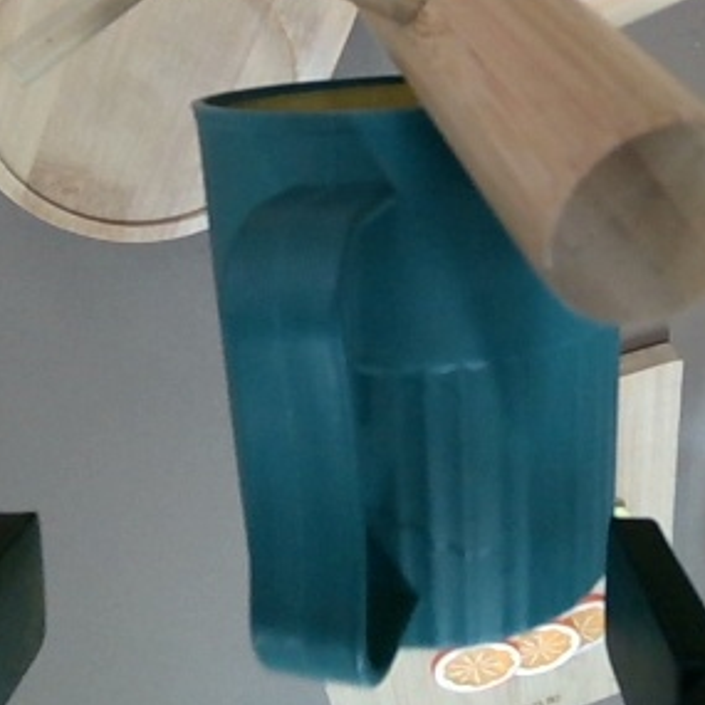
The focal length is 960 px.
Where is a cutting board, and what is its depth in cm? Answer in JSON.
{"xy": [87, 144], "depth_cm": 37.3}
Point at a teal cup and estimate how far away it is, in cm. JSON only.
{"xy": [421, 399], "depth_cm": 14.3}
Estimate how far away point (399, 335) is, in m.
0.14
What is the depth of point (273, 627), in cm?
14.6
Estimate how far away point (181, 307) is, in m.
0.44
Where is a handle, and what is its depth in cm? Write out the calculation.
Location: (330, 597)
Endpoints: (301, 188), (331, 677)
Apparent size = √((331 - 301)² + (677 - 188)²) = 490 px
Actual size ≈ 7.4 cm
Distance from the camera = focal length · actual size / apparent size = 960 · 7.4 / 490 = 14.5 cm
